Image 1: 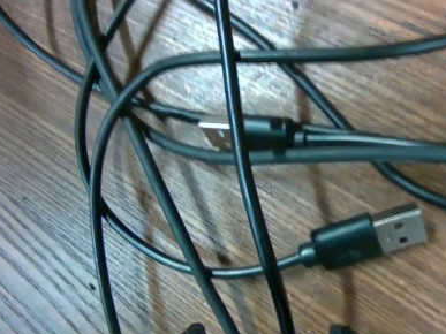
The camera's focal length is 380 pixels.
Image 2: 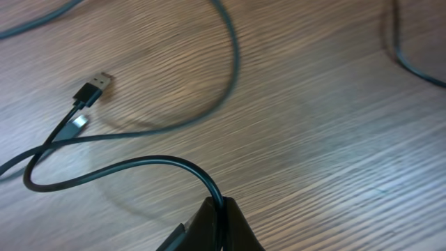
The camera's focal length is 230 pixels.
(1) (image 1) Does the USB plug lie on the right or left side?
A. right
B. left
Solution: A
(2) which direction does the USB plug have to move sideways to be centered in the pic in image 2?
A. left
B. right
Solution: B
